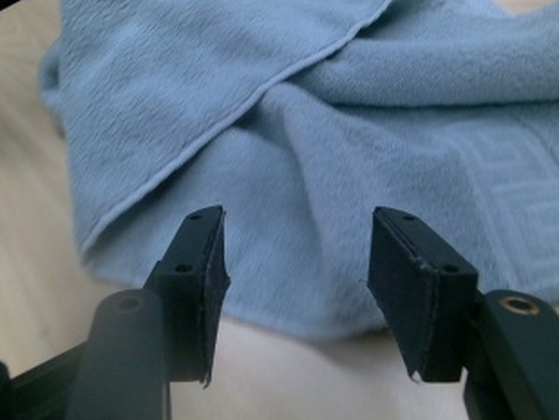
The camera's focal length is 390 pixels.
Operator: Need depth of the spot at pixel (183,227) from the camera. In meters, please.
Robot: The estimated depth of the spot at pixel (183,227) from the camera is 0.09 meters.
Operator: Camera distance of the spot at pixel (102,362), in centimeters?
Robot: From the viewpoint of this photo, the spot at pixel (102,362) is 5 centimeters away.
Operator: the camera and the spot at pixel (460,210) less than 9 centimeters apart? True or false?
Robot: false
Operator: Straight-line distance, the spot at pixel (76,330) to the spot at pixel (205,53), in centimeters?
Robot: Straight-line distance, the spot at pixel (76,330) to the spot at pixel (205,53): 15 centimeters.
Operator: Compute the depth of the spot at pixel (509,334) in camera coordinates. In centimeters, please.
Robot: The z-distance from the camera to the spot at pixel (509,334) is 6 centimeters.
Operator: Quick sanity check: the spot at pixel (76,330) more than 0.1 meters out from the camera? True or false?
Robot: true
